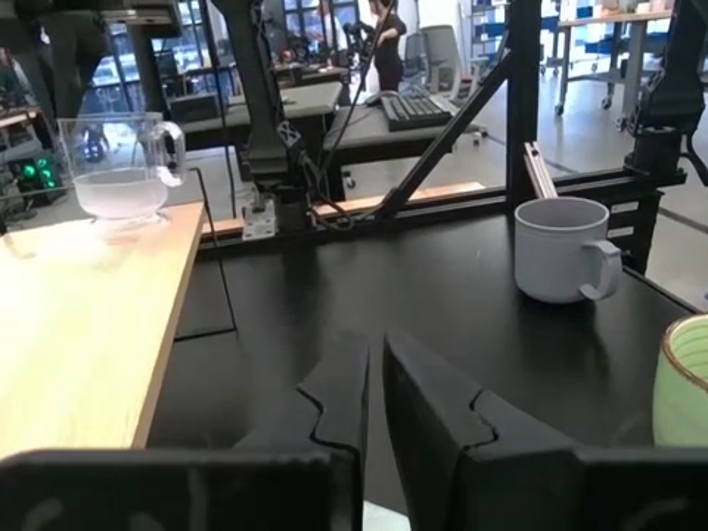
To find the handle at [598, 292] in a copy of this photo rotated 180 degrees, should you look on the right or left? left
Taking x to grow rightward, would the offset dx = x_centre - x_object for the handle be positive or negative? negative
